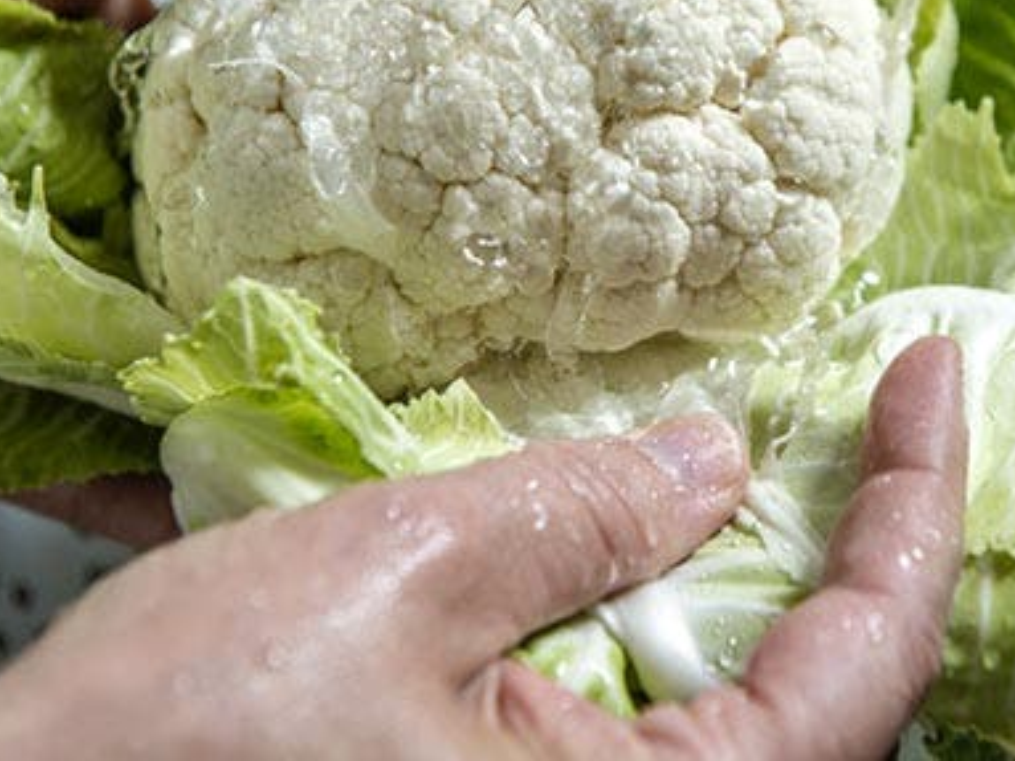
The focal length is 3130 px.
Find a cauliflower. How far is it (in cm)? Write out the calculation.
Pixel: (520, 88)
Opposite edges: (139, 110), (902, 62)
Apparent span = √((902 - 139)² + (110 - 62)²) = 765 px
True span ≈ 14.5 cm
Distance from the camera = focal length × true span / apparent span = 3130 × 14.5 / 765 = 59.3 cm
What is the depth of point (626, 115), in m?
0.59
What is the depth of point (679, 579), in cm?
54.4
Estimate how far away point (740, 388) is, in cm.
59.6
